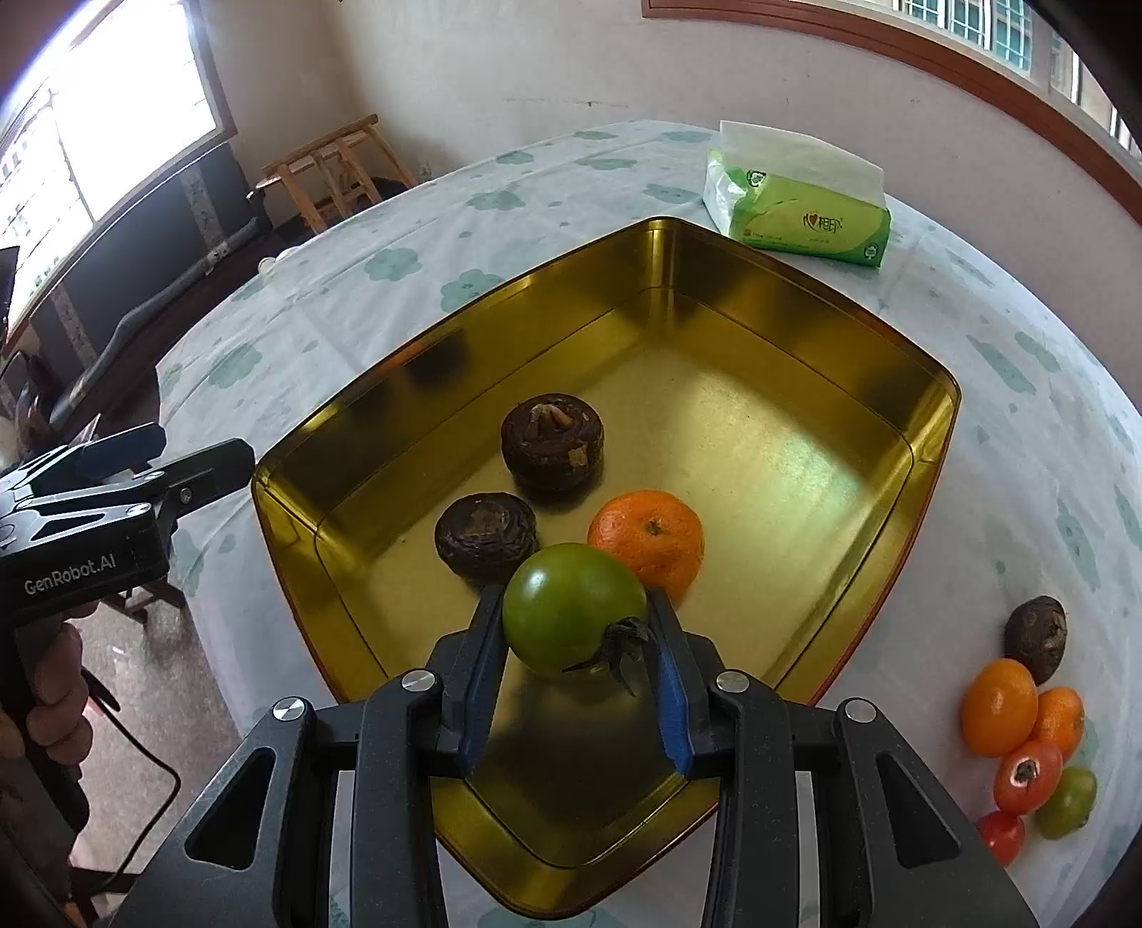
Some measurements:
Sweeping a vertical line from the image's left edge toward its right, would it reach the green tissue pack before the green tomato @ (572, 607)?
No.
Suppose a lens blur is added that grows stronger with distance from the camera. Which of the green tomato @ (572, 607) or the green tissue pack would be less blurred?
The green tomato.
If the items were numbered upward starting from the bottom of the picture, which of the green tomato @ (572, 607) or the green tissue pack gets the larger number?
The green tissue pack.
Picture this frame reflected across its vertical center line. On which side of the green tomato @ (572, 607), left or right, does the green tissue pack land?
Left.
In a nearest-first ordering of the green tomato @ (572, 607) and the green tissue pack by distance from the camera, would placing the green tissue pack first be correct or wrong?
Wrong.
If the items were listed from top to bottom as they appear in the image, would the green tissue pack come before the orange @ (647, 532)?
Yes.
